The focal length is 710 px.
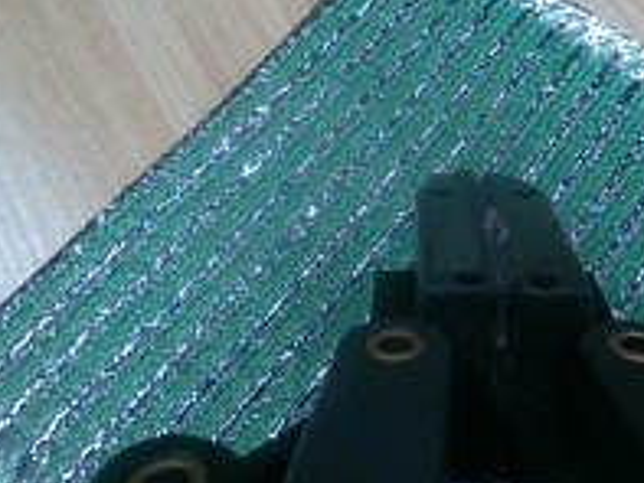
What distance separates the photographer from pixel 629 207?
0.369ft

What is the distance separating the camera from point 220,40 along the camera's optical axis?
0.150 m

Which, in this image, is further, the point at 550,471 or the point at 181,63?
the point at 181,63

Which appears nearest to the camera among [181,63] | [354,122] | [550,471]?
[550,471]

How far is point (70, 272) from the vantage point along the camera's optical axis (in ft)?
0.433

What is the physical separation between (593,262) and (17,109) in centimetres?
11.3

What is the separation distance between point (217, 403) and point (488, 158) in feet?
0.197

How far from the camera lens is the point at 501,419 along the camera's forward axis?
3.11 inches

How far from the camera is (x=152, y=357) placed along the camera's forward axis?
10.7cm

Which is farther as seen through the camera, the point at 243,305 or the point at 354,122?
the point at 354,122

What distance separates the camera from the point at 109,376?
0.123 meters

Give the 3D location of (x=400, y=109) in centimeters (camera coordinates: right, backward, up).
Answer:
(1.5, -12.8, 2.4)

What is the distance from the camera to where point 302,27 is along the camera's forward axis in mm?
145

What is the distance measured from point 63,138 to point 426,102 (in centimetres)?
7.1

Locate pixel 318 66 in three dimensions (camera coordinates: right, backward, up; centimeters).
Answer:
(0.0, -13.6, 3.4)

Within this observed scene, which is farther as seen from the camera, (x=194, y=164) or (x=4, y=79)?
(x=4, y=79)

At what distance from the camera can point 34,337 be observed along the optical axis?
0.419 feet

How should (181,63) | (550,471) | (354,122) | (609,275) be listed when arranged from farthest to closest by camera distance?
(181,63)
(354,122)
(609,275)
(550,471)

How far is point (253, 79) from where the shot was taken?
0.466 ft

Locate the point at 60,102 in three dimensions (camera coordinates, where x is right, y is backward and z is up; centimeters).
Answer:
(-5.1, -14.6, 2.8)

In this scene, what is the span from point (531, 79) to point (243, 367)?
0.075 m

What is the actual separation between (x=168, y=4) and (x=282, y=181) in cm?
5.9

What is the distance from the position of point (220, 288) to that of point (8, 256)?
48 mm
